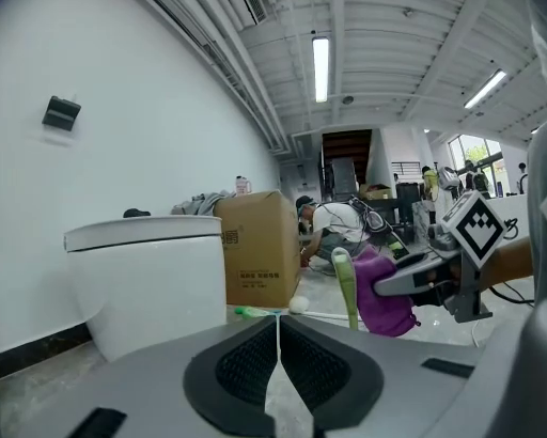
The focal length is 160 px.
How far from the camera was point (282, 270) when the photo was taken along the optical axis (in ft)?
2.725

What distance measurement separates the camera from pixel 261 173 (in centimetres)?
315.9

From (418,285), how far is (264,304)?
840mm

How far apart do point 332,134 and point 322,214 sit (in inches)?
133.63

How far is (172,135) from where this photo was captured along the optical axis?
3.736ft

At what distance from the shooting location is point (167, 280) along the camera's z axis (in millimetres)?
253

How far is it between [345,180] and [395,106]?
2.042m

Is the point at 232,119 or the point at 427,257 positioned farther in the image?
the point at 232,119

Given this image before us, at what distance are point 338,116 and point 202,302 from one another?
392.2 cm

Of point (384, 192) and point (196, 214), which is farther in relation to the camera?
point (384, 192)

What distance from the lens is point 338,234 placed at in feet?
4.053

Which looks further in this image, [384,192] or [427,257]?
[384,192]

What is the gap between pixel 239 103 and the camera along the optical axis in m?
2.473

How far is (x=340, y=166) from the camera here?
3438 mm

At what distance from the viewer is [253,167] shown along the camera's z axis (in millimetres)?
2805

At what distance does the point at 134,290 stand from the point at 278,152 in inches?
170.68

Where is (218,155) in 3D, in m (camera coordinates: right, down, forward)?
(-0.631, -0.742, 1.785)

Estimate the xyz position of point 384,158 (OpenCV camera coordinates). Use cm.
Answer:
(256.1, -147.9, 327.9)

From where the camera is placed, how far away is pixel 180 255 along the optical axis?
274 millimetres

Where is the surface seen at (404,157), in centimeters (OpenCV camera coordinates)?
(364.0, -183.5, 371.5)

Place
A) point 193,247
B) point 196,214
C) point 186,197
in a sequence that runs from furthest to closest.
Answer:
point 186,197
point 196,214
point 193,247

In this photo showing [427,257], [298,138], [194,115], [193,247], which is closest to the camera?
[427,257]

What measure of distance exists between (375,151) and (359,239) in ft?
12.351
